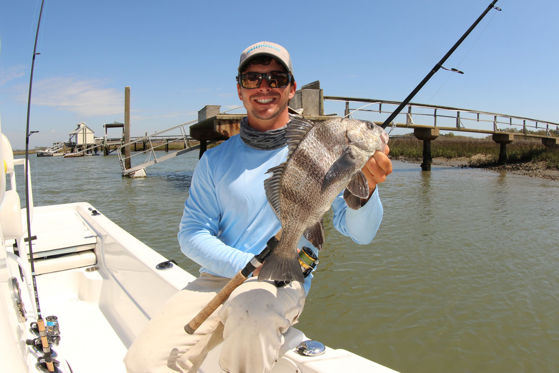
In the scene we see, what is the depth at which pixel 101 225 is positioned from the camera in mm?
4922

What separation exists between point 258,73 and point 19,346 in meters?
2.11

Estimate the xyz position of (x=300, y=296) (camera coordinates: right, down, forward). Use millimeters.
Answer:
(131, 695, 2260)

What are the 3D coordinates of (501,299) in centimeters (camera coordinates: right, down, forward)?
(344, 174, 555)

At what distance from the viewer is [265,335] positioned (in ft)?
6.42

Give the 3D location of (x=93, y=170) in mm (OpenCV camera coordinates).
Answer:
(-13580, -1142, 26203)

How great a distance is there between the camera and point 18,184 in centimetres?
1497

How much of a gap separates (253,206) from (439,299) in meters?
4.38

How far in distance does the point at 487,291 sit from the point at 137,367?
559 cm

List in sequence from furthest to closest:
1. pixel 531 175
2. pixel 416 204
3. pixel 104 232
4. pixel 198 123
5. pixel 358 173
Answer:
pixel 531 175 > pixel 198 123 > pixel 416 204 > pixel 104 232 > pixel 358 173

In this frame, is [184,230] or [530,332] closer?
[184,230]

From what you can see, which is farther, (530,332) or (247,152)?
(530,332)

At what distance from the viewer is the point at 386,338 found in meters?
4.66

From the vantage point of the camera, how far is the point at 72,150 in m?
53.4

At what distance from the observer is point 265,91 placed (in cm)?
256

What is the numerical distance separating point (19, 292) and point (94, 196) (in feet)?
45.1

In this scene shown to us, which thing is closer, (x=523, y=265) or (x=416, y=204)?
(x=523, y=265)

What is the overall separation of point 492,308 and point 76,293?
5.86 metres

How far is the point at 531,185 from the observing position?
663 inches

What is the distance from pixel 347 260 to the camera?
281 inches

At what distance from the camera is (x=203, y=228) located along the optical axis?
8.28 ft

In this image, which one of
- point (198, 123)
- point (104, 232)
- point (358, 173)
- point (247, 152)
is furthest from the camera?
point (198, 123)

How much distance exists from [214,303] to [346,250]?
5.90 meters
